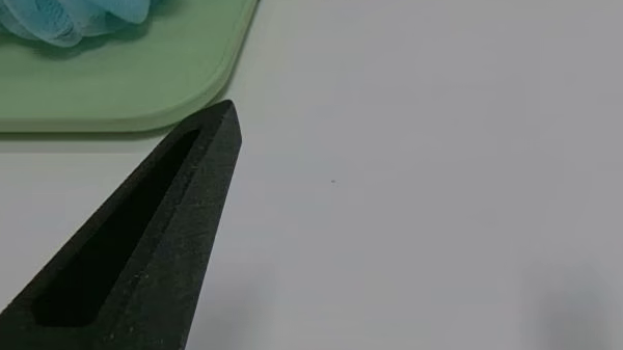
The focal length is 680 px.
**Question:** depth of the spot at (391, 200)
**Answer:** Its depth is about 9.2 inches.

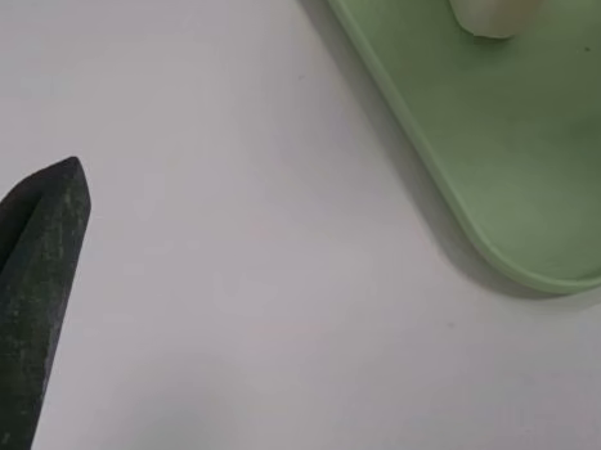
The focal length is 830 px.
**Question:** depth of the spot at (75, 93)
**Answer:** Its depth is about 11.6 inches.

